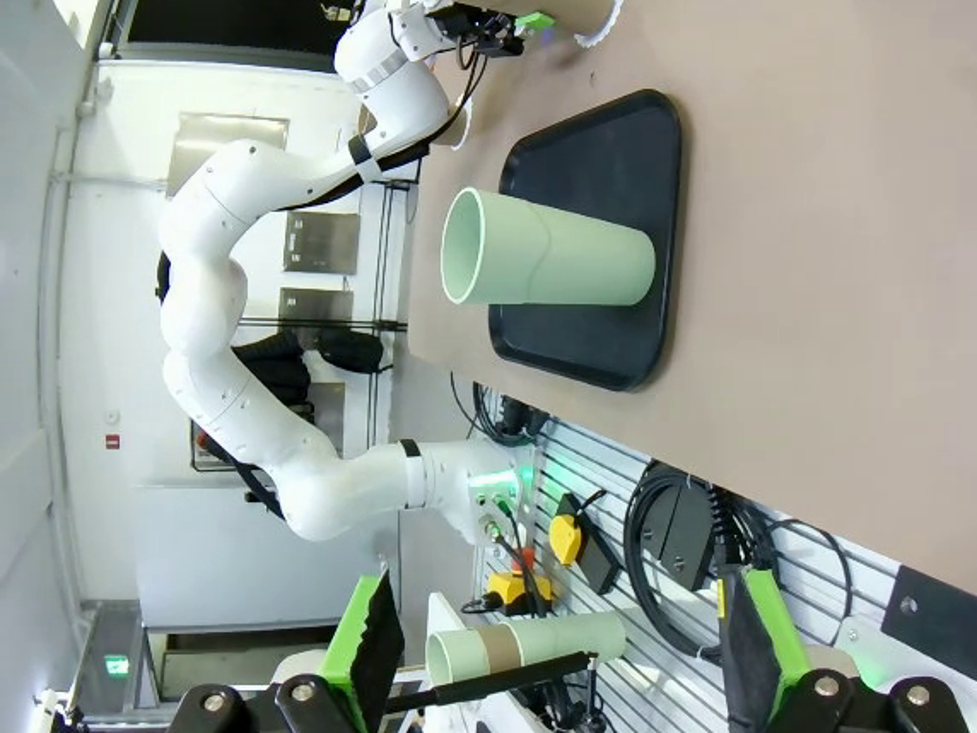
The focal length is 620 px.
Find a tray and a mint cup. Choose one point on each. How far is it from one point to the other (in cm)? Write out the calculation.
Tray: at (608, 163), depth ≈ 54.9 cm
Mint cup: at (509, 250), depth ≈ 42.0 cm
Offset in the image plane ≈ 14.8 cm
Depth offset = 54.9 - 42.0 = 12.9 cm
Distance = √(offset in the image plane² + depth offset²) = √(14.8² + 12.9²) = 19.6 cm
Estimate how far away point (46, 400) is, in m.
3.015
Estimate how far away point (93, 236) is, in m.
3.177
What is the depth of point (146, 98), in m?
3.112
